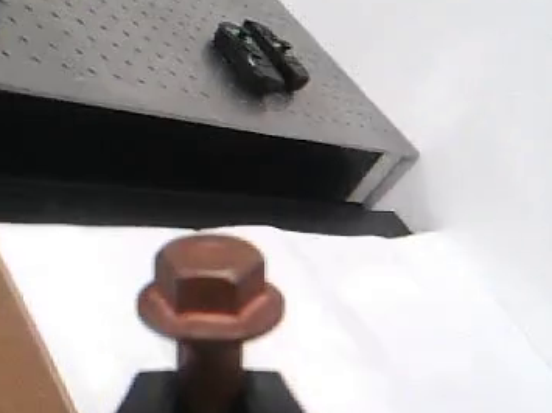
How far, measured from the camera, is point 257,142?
686mm

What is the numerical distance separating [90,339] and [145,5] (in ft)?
1.320

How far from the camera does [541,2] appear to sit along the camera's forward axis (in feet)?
2.628

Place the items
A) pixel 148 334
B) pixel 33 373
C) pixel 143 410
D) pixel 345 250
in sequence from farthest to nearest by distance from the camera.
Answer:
pixel 345 250 → pixel 148 334 → pixel 33 373 → pixel 143 410

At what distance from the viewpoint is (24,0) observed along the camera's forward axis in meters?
0.593

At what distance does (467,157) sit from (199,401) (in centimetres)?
78.5

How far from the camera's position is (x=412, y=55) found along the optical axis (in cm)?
89.9

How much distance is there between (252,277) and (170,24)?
66.9 centimetres

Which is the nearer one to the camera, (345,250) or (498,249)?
(345,250)

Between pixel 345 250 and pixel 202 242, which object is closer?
pixel 202 242

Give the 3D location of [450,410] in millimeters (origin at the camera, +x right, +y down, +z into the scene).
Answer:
(136, 162, 623)

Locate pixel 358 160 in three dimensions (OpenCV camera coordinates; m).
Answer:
(0.085, -0.048, 0.816)

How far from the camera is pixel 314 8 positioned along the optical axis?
3.262ft

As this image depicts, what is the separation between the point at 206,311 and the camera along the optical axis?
0.324 ft

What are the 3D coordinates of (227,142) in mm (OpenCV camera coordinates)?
(-42, -56, 661)

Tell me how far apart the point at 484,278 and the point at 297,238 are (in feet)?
0.833

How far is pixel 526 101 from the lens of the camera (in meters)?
0.811

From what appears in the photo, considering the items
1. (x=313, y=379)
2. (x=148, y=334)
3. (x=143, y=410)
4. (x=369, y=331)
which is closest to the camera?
(x=143, y=410)

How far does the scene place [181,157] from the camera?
0.641 metres

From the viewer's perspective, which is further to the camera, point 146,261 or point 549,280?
point 549,280

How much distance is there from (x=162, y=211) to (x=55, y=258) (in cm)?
15.2

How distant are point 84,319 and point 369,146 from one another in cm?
43.4

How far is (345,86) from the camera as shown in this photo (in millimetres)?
918
